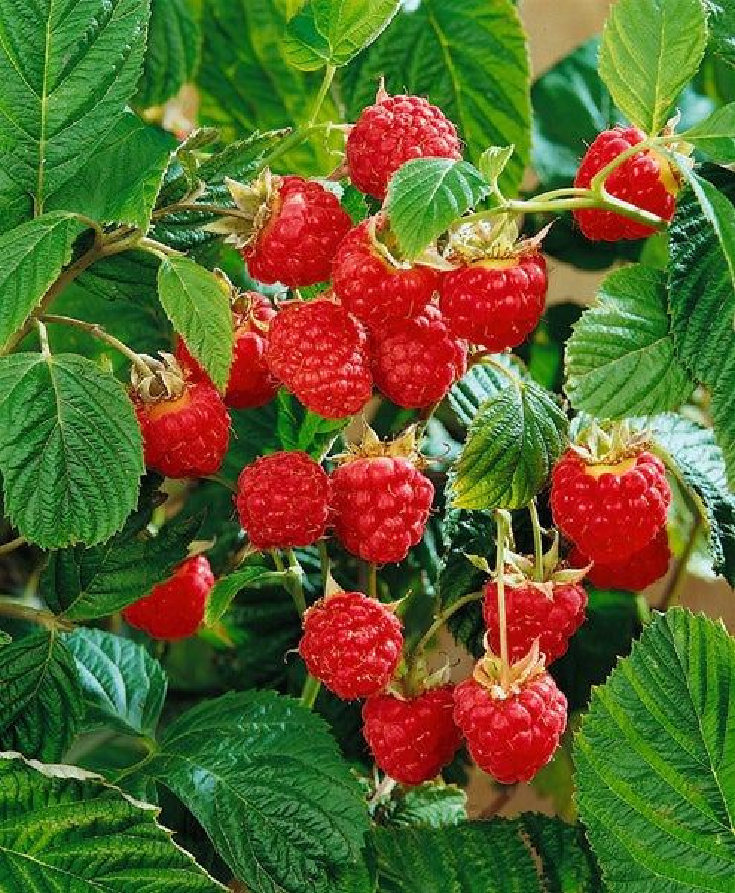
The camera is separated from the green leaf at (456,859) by 40.5 cm.
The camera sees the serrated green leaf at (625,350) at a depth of 35.9 cm.
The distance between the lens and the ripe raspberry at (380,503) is 38.0 cm.
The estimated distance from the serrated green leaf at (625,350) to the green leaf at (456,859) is 11.7 cm.
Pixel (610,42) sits 36.1 cm from the camera.
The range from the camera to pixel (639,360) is 35.8 cm.
